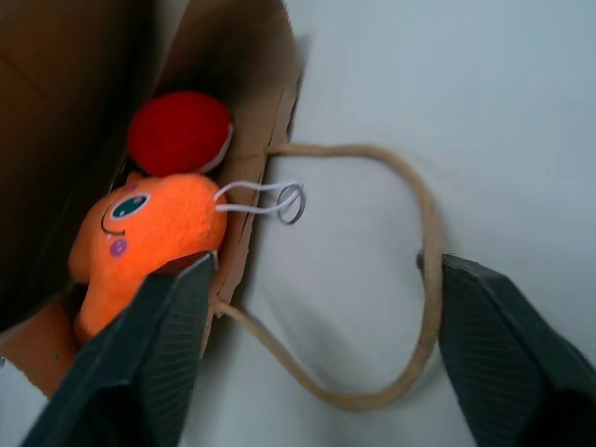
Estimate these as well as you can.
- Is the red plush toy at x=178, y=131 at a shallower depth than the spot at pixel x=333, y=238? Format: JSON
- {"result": false}
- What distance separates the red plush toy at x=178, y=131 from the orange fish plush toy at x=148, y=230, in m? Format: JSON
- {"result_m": 0.054}
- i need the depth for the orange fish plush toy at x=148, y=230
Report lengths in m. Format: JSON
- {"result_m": 0.160}
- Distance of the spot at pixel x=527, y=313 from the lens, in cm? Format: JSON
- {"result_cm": 6.7}
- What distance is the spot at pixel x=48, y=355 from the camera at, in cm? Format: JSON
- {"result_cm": 14.6}
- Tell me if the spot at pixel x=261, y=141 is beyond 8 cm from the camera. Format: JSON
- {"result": true}
